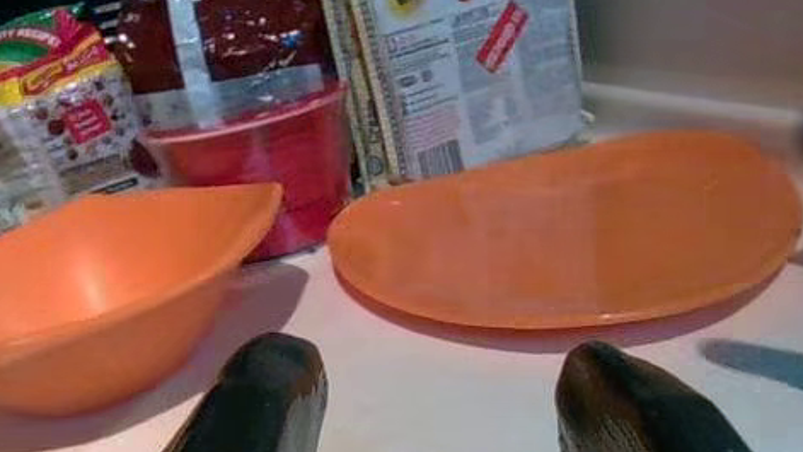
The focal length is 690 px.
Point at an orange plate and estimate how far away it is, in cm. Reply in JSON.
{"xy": [589, 203], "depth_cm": 38.6}
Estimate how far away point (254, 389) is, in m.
0.081
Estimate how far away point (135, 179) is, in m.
0.493
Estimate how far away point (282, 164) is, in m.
0.395
